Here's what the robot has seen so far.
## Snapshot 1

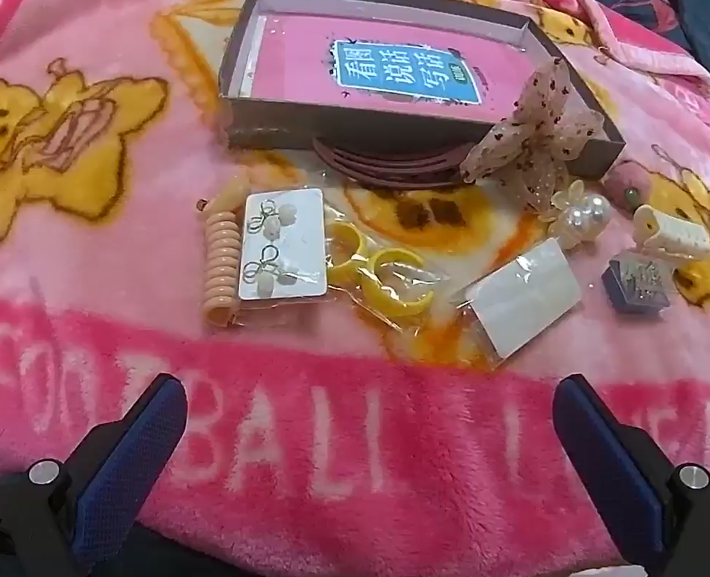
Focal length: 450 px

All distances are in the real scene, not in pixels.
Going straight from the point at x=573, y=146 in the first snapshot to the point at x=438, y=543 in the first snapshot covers twenty-five centimetres.
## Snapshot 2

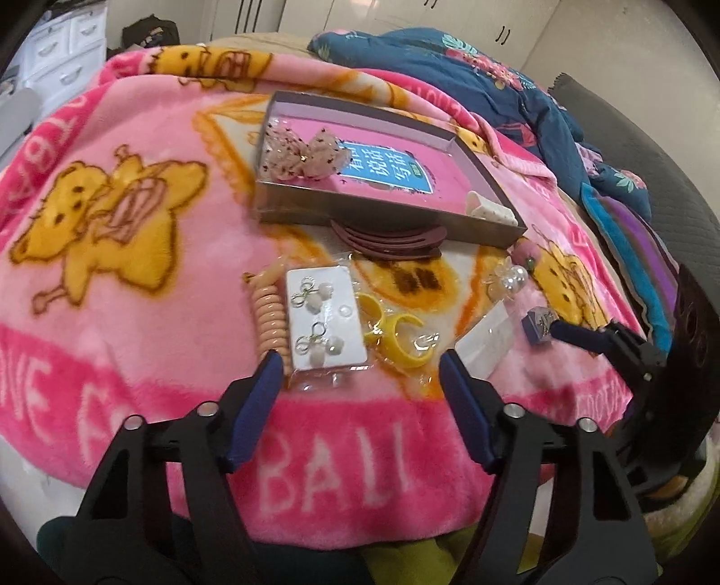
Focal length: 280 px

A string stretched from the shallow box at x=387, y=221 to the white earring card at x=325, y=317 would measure eleven centimetres.
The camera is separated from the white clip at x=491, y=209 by twenty-seven centimetres.
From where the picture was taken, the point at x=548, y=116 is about fifty-two centimetres away.
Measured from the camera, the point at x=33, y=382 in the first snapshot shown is seventeen centimetres away.
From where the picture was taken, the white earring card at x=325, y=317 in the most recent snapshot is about sixteen centimetres away.
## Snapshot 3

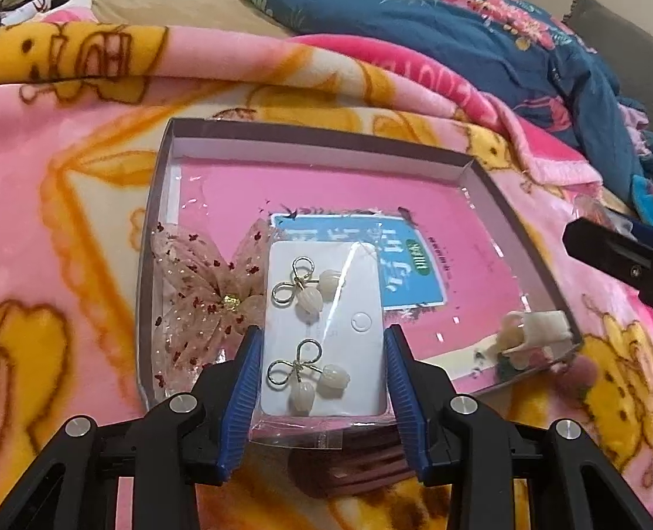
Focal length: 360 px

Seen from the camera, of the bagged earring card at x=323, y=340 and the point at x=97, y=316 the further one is the point at x=97, y=316.
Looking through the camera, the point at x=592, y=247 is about twelve centimetres away.
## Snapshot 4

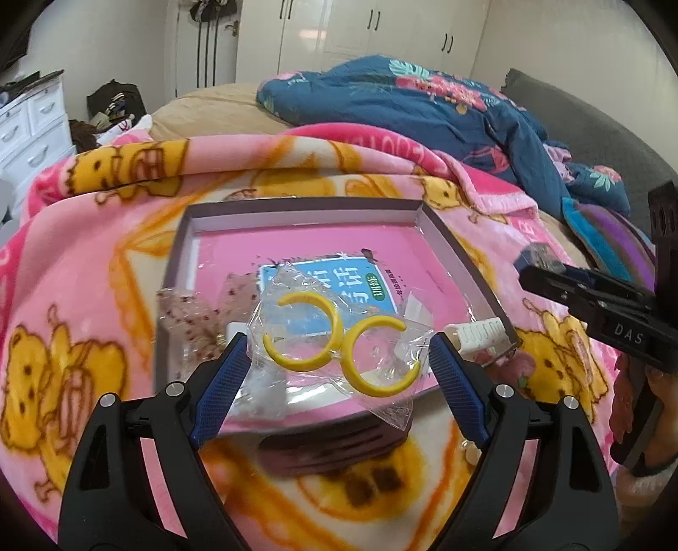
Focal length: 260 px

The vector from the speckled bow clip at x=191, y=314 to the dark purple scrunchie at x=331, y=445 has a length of fourteen centimetres.
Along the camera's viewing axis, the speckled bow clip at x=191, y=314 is seventeen centimetres out.
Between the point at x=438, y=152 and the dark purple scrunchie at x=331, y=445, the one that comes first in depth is the dark purple scrunchie at x=331, y=445.
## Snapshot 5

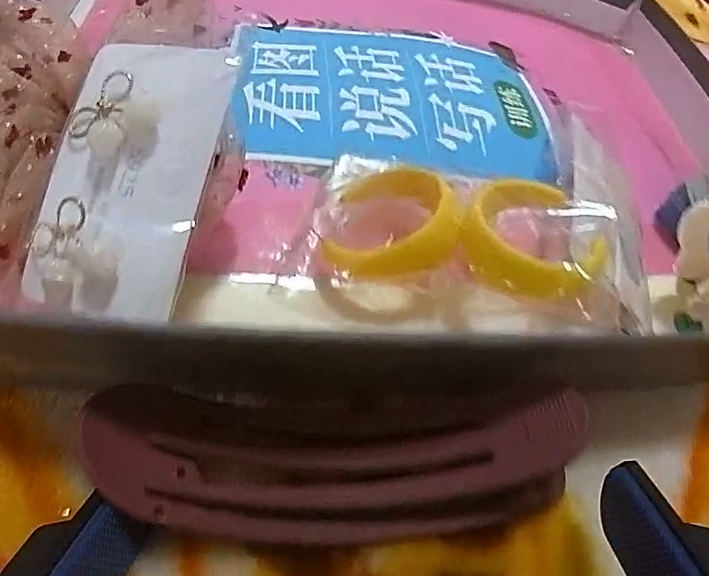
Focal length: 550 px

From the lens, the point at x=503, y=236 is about thirteen centimetres away.
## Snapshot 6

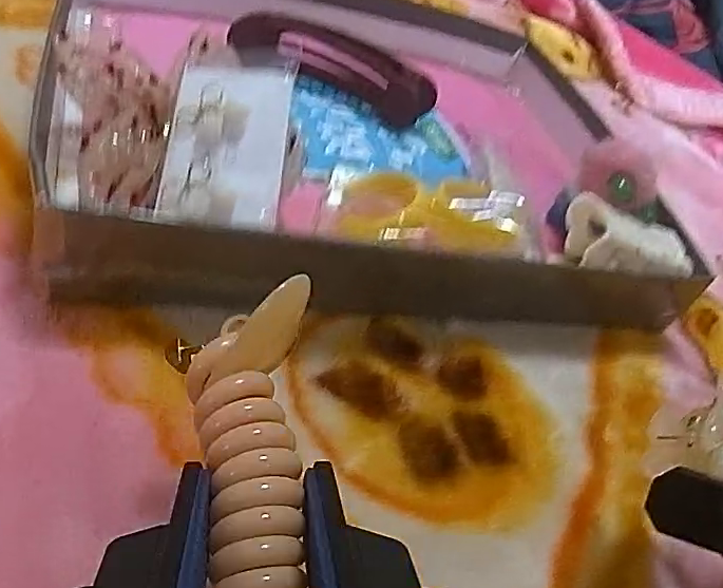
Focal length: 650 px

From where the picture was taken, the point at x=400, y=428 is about twenty centimetres away.
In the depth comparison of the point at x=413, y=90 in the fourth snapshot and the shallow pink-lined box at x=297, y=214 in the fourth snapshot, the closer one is the shallow pink-lined box at x=297, y=214 in the fourth snapshot.
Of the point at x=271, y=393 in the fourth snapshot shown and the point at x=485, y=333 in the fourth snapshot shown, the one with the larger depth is the point at x=485, y=333 in the fourth snapshot shown.
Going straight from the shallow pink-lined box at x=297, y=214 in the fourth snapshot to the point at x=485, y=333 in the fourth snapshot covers twenty-four centimetres.
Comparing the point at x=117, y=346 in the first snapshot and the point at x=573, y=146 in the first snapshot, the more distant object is the point at x=573, y=146 in the first snapshot.
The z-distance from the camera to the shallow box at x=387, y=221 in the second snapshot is twenty-three centimetres.
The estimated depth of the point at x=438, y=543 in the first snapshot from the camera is seventeen centimetres.
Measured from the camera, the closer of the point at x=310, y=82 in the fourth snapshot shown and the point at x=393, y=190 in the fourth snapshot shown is the point at x=393, y=190 in the fourth snapshot shown.
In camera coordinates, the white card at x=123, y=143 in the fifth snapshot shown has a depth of eleven centimetres.
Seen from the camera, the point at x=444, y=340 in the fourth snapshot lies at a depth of ten centimetres.
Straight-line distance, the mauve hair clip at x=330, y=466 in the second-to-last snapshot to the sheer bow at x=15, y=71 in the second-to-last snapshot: fourteen centimetres.
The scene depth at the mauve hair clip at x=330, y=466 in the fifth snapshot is eleven centimetres.
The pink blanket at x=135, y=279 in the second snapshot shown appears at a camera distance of thirteen centimetres.
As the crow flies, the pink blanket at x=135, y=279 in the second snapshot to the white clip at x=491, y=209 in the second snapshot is thirty-three centimetres.
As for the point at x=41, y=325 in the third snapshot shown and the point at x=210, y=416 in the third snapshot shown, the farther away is the point at x=41, y=325 in the third snapshot shown.
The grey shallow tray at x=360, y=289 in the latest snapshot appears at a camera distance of twenty-two centimetres.
